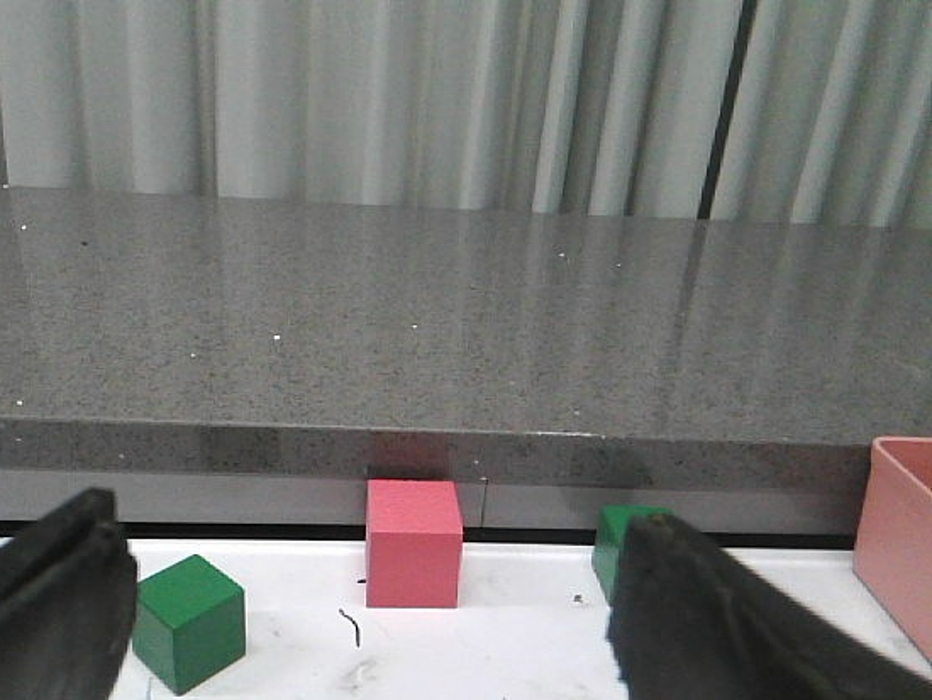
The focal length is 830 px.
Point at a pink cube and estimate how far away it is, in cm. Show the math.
Pixel: (414, 516)
Opposite edges: (414, 482), (414, 605)
Apparent size = 605 - 482 = 123 px
Actual size ≈ 8.0 cm
Distance from the camera = focal length * actual size / apparent size = 830 * 8.0 / 123 = 54.0 cm
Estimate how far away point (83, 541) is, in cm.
9.2
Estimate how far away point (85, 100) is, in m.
1.097
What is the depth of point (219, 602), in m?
0.469
